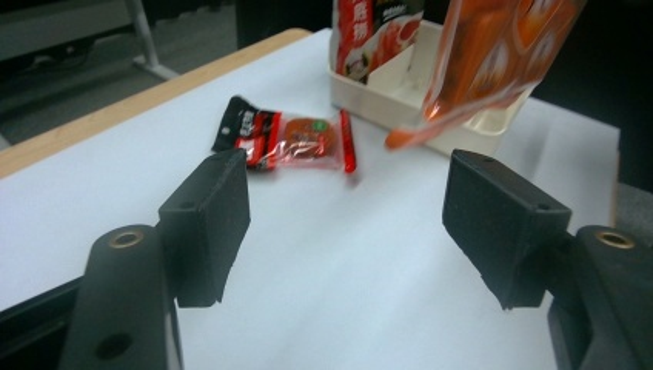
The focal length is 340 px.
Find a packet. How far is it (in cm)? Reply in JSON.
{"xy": [284, 141], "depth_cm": 36.6}
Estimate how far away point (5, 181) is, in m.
0.318
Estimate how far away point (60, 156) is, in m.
0.347
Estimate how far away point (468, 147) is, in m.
0.368
